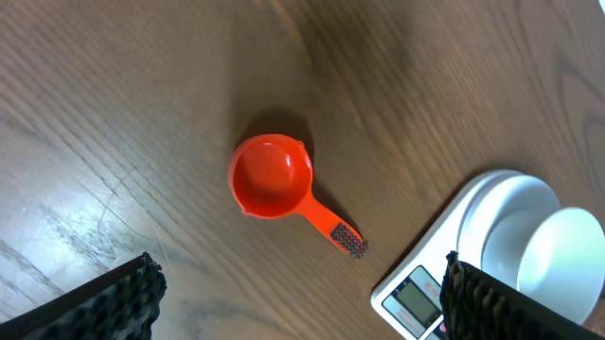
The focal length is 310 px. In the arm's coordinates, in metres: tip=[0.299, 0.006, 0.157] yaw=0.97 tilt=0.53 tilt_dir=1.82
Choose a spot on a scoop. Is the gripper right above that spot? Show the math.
Scoop: at (269, 166)
Where the gripper would land: (235, 203)
Error right in the picture ~ 0.030 m
Error up in the picture ~ 0.025 m
Picture right, in the arm's axes = (cos(yaw), sin(yaw)) = (cos(0.97), sin(0.97)) = (0.565, 0.825)
Picture up, in the arm's axes = (-sin(yaw), cos(yaw)) = (-0.825, 0.565)
Move = error right * picture right + error up * picture up = 0.030 * (0.565, 0.825) + 0.025 * (-0.825, 0.565) = (-0.004, 0.039) m
Target = tip + move = (0.299, 0.006) + (-0.004, 0.039) = (0.295, 0.045) m
Distance to move = sqrt((-0.004)**2 + 0.039**2) = 0.039 m
Lined up (within 0.02 m)? 0.039 >= 0.02, so no
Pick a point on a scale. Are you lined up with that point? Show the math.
Scale: at (501, 192)
Where the gripper would land: (235, 203)
Error right in the picture ~ 0.254 m
Error up in the picture ~ -0.001 m
Picture right, in the arm's axes = (cos(yaw), sin(yaw)) = (cos(0.97), sin(0.97)) = (0.565, 0.825)
Picture up, in the arm's axes = (-sin(yaw), cos(yaw)) = (-0.825, 0.565)
Move = error right * picture right + error up * picture up = 0.254 * (0.565, 0.825) + (-0.001) * (-0.825, 0.565) = (0.144, 0.209) m
Target = tip + move = (0.299, 0.006) + (0.144, 0.209) = (0.443, 0.215) m
Distance to move = sqrt(0.144**2 + 0.209**2) = 0.254 m
Lined up (within 0.02 m)? 0.254 >= 0.02, so no
